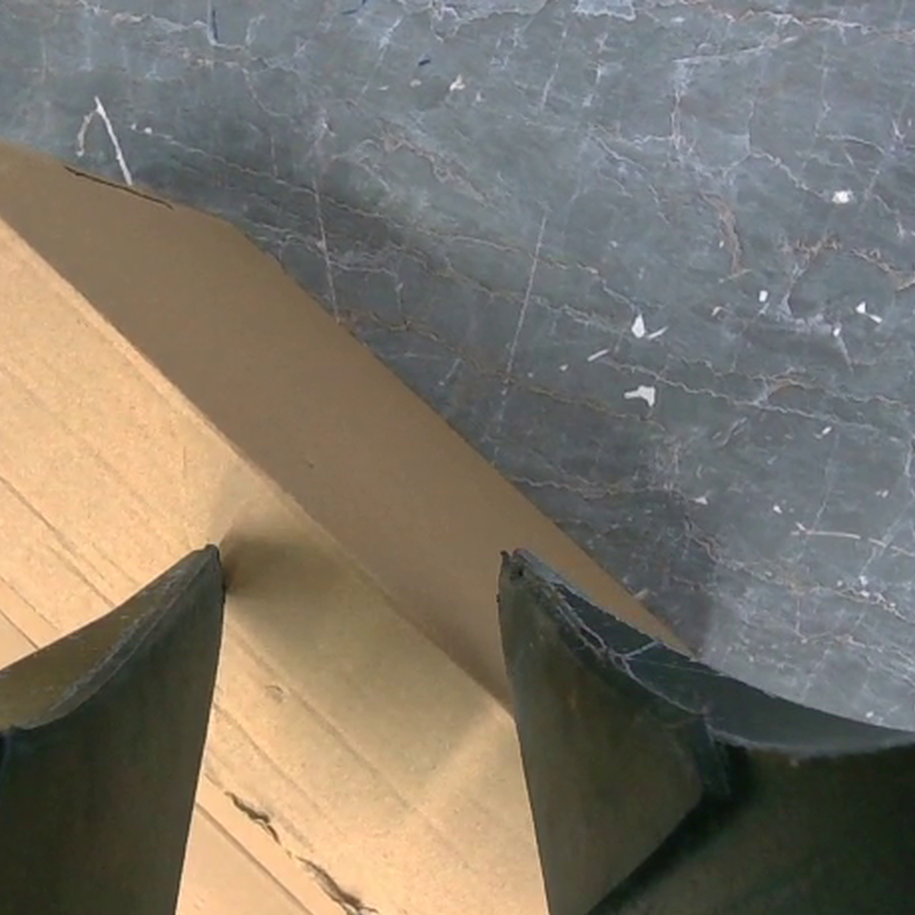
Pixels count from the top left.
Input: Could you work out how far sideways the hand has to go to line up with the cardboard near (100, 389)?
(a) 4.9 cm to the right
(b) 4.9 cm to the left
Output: (b)
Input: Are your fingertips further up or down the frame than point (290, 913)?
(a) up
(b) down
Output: (a)
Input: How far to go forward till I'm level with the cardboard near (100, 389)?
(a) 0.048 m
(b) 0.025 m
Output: (b)
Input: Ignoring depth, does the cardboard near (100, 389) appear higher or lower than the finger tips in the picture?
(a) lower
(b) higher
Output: (b)
